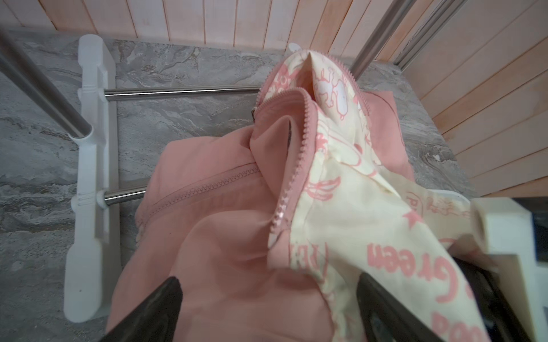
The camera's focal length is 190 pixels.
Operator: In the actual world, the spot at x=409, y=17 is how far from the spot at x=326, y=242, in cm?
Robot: 70.4 centimetres.
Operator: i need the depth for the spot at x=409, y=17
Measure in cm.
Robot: 52.1 centimetres.
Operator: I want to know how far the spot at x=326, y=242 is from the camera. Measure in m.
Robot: 0.096 metres.
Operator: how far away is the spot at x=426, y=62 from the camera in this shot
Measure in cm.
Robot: 59.0 centimetres.
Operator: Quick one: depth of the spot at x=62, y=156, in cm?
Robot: 26.7 centimetres.
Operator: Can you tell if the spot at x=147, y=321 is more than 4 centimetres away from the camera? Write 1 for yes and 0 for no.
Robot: 1
